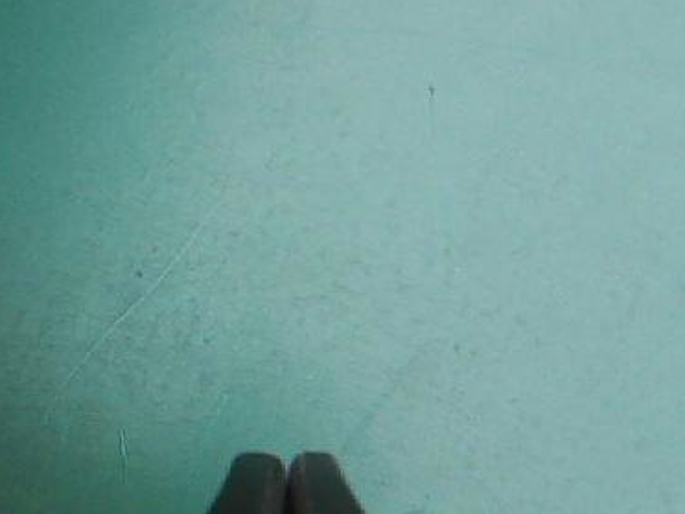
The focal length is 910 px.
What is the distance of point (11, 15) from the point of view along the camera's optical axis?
0.303m

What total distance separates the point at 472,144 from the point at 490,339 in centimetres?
6.6

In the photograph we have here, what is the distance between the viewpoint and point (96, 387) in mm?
284

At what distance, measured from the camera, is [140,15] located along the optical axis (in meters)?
0.308

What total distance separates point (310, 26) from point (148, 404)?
13.9 cm

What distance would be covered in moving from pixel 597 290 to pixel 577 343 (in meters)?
0.019

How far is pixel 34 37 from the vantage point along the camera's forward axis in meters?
0.302

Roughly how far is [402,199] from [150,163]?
8.5 cm

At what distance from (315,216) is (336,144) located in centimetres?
2.6

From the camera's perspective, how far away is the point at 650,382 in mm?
305

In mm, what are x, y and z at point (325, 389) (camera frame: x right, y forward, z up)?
(-6, 292, -43)

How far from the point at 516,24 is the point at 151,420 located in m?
0.182

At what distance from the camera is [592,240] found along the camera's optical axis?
12.24 inches

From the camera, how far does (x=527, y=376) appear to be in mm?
300

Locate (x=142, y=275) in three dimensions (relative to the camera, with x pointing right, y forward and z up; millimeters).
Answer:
(-65, 292, -6)

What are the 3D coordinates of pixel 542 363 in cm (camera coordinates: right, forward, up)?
(6.5, 30.2, -3.5)

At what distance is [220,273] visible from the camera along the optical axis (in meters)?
0.295

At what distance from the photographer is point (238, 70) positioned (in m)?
0.309
